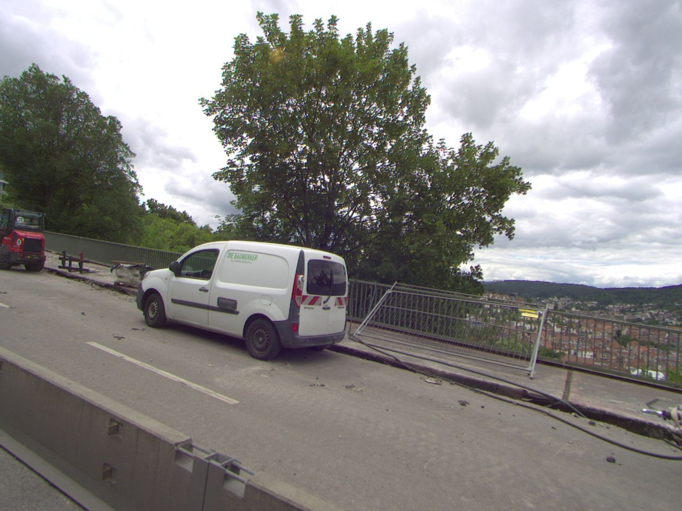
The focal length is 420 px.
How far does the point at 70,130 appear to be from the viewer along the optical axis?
1308 inches

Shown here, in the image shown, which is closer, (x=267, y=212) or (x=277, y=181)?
(x=277, y=181)

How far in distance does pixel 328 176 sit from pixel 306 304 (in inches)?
331

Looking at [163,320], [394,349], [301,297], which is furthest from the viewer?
[394,349]

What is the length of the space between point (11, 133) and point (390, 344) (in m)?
38.5

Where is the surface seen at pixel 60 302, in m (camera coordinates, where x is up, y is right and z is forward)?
(-1.01, -6.27, 9.17)

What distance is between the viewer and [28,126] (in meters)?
34.6

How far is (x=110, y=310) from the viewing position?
9.01 metres

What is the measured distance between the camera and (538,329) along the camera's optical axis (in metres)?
8.56

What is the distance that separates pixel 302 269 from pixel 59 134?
35.9m

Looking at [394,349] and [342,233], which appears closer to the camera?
[394,349]

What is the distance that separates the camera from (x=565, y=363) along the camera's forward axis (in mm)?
8489

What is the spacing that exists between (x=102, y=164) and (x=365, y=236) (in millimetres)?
36464

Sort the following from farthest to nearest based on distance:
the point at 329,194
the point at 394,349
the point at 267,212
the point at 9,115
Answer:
1. the point at 9,115
2. the point at 267,212
3. the point at 329,194
4. the point at 394,349

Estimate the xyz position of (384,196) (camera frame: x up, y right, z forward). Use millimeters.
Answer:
(2030, 1527, 15088)

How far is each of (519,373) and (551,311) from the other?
185 centimetres

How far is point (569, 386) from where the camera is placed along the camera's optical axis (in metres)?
7.09

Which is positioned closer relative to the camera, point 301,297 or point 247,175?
point 301,297

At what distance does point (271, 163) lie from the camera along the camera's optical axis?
11835 millimetres

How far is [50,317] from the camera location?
7390 mm

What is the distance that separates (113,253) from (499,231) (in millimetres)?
15734

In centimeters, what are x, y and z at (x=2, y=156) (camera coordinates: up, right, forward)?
(808, -2858, 3486)

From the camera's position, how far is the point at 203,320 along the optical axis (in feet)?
23.3
